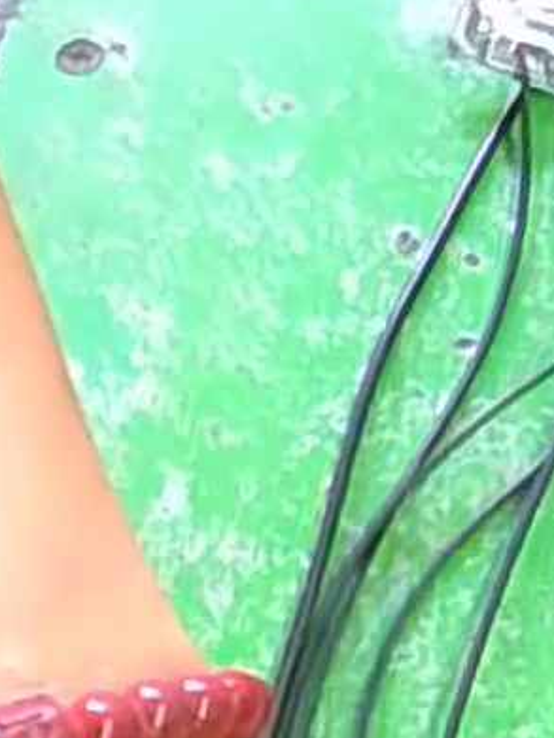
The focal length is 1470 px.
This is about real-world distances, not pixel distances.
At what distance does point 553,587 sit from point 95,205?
11.1 cm

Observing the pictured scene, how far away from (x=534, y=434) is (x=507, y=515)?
0.61 inches

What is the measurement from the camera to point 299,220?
0.908 feet

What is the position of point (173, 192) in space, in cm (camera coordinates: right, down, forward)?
(-2.0, -3.4, 28.2)

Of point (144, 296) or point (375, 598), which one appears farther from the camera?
point (144, 296)

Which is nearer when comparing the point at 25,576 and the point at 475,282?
the point at 25,576

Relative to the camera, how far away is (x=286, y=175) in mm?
283

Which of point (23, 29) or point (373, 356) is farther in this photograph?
point (23, 29)

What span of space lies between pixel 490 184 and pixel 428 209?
13 mm

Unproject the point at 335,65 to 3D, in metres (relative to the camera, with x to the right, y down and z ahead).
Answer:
(0.012, -0.061, 0.294)

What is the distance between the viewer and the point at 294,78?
0.29 metres

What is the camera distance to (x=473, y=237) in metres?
0.28

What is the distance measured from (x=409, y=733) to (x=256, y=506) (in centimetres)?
4.6

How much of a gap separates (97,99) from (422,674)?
0.430 feet

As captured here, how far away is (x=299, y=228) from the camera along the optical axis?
27.6cm

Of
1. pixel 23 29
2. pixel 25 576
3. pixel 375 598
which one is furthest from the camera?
pixel 23 29

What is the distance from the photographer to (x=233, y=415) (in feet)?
0.85

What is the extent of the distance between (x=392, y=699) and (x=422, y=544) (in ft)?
0.09

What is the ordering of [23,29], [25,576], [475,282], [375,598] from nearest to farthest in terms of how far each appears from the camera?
[25,576] < [375,598] < [475,282] < [23,29]

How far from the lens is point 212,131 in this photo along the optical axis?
28.8 centimetres

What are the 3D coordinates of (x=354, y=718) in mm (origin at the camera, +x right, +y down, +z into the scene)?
(12, 55, 233)

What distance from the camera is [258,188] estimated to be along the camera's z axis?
28.1 cm

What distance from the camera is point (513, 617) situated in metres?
0.24
